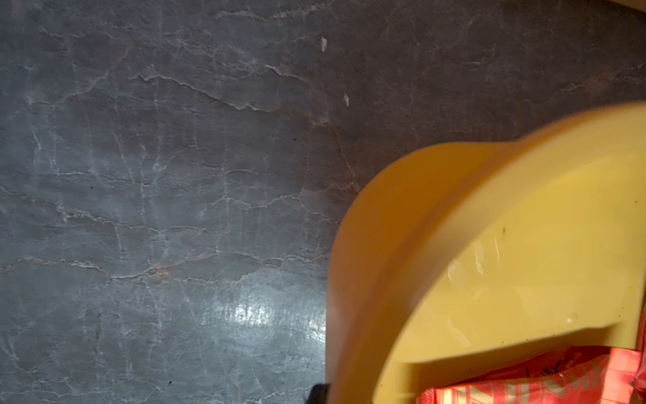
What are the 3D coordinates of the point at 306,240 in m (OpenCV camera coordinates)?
(-0.009, 0.022, 0.187)

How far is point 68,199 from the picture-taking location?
18.4 cm

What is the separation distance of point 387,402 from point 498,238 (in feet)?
0.251

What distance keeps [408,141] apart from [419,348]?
0.106 meters

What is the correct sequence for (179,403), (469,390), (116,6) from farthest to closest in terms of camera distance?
(179,403) > (116,6) > (469,390)

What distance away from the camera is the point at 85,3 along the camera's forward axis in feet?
0.566

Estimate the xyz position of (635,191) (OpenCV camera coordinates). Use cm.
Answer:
(13.2, -0.4, 12.5)

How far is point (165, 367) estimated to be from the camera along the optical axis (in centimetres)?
19.6

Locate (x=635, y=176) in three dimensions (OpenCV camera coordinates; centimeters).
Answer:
(13.0, -1.0, 12.4)

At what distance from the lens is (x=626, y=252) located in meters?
0.131

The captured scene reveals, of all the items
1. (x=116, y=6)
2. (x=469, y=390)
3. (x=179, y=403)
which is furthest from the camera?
(x=179, y=403)

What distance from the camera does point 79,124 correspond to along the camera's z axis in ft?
0.590

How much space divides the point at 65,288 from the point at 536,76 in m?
0.295

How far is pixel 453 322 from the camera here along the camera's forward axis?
0.125 meters

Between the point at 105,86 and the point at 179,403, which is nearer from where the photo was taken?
the point at 105,86

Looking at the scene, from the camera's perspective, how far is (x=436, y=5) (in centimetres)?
17.4

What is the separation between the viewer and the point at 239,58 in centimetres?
17.7

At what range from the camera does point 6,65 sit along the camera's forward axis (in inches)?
6.92

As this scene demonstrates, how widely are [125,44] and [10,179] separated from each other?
9.4 cm

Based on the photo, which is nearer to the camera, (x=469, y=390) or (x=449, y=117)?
(x=469, y=390)

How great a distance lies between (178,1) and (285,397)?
8.72 inches

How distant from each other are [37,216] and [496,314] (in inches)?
9.49
